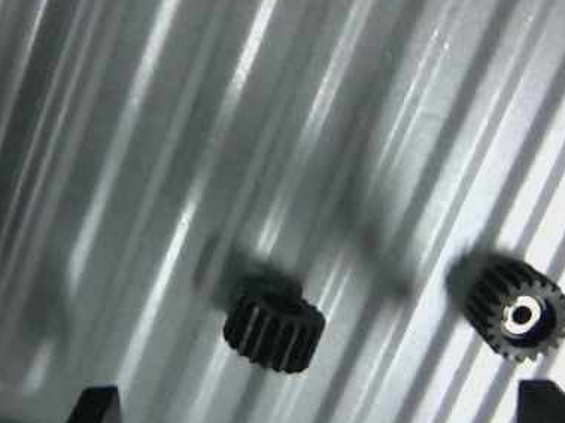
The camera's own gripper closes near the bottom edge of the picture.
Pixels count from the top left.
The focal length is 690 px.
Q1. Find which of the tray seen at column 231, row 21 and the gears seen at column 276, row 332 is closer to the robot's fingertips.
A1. The gears

